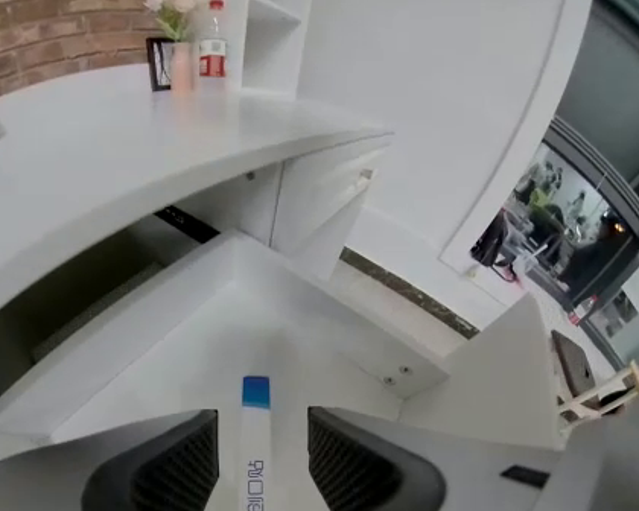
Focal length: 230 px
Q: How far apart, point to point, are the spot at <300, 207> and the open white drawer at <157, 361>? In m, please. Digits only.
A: 0.263
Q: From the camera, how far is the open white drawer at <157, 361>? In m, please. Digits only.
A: 0.197
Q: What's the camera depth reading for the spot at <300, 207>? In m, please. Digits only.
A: 0.308
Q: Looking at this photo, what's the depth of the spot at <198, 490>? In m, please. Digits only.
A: 0.062
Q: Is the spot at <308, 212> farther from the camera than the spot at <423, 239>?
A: No.
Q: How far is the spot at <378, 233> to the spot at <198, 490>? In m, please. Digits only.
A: 1.255
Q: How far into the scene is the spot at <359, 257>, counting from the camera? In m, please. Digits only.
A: 1.359
